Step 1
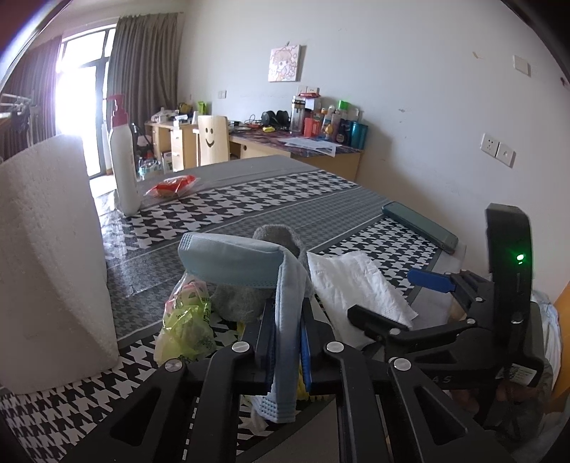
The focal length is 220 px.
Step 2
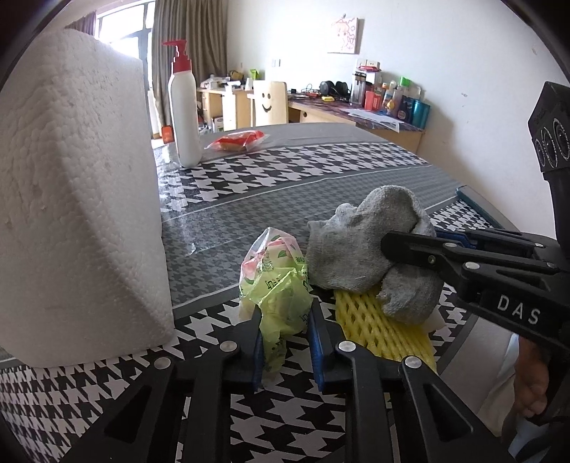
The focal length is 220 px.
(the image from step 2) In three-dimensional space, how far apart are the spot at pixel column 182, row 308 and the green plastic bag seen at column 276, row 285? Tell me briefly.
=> approx 3 in
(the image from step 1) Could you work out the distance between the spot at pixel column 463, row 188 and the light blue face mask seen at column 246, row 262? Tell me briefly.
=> Close to 44 in.
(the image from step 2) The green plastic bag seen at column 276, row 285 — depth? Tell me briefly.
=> Approximately 4 in.
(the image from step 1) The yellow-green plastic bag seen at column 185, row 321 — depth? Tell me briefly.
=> Somewhere near 5 in.
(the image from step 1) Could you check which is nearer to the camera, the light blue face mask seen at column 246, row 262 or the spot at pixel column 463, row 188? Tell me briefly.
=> Going with the light blue face mask seen at column 246, row 262.
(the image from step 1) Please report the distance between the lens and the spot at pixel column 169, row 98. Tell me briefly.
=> 99 in, roughly.
